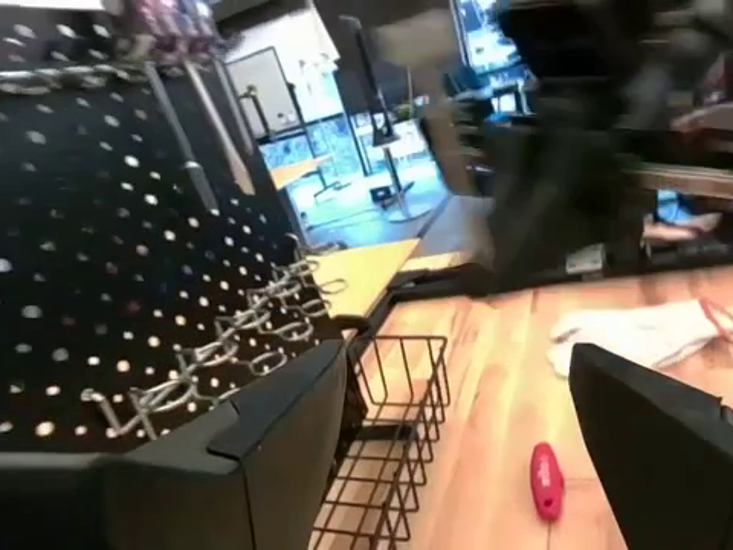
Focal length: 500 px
alignment move for the small red handle located at (544, 477)? Answer: Right by 9.6 cm and down by 24.0 cm.
How far is it, along the gripper's heading, from the fingertips to the small red handle located at (544, 477)? Answer: 23.4 cm.
